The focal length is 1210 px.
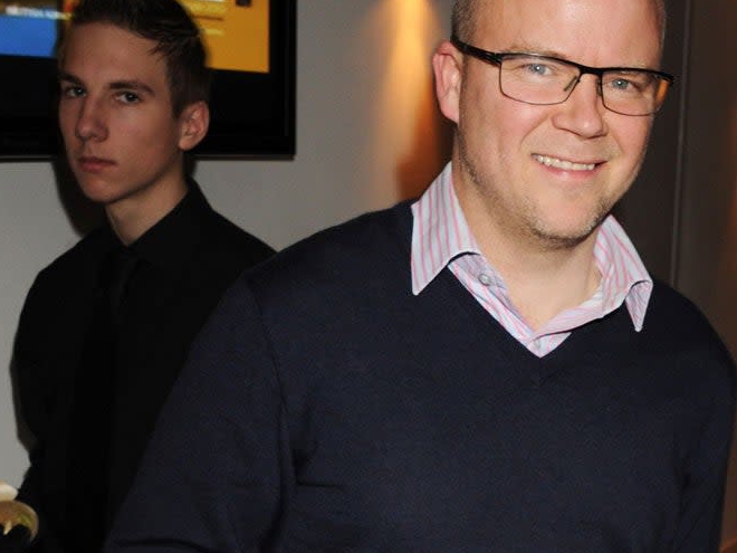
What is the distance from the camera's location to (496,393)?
1.40 meters

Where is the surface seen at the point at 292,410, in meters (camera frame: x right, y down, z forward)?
(-0.09, 0.15, 1.38)

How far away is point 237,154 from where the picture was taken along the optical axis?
3186 millimetres

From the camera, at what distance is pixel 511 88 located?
1414mm

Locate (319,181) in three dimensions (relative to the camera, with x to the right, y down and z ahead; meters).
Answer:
(-0.14, -0.27, 3.52)

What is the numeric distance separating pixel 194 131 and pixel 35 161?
0.49 metres

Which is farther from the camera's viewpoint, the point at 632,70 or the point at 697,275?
the point at 697,275

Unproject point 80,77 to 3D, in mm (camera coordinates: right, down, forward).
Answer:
(-536, -371, 2307)

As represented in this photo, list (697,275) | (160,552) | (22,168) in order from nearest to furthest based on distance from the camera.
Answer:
(160,552)
(22,168)
(697,275)

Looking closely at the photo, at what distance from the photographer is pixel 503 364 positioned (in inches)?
55.9

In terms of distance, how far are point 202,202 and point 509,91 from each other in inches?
40.7

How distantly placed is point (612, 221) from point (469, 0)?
0.37m

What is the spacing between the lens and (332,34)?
3503mm

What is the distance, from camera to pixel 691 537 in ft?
5.02

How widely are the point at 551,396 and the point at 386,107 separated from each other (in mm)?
2433

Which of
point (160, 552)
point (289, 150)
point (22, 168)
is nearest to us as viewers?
point (160, 552)

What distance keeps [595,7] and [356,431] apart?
0.56m

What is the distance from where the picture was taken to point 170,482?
1381mm

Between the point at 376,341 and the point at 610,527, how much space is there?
1.14ft

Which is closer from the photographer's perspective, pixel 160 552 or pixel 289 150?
pixel 160 552

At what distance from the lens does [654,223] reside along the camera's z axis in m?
5.34

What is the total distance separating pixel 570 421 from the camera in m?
1.41

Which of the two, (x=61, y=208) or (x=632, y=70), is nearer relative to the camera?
(x=632, y=70)
